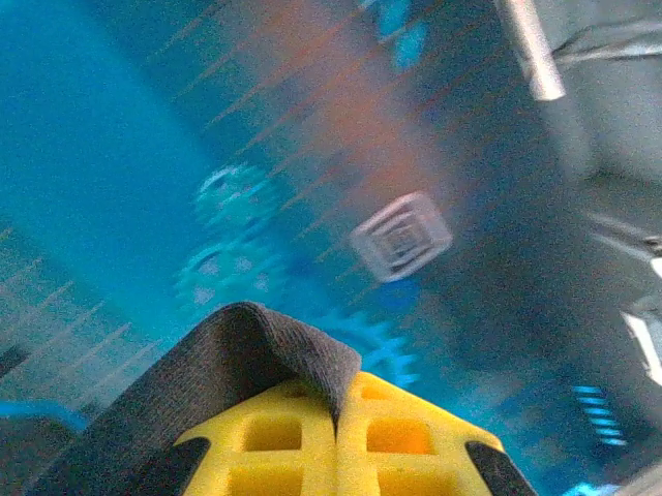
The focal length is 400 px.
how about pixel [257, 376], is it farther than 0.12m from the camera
nope

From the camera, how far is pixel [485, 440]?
approx. 0.062m

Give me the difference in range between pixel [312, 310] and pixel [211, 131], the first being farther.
approx. 0.102m

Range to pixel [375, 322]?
approx. 0.520m

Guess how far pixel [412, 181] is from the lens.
approx. 0.452m

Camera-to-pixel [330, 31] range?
approx. 0.377m

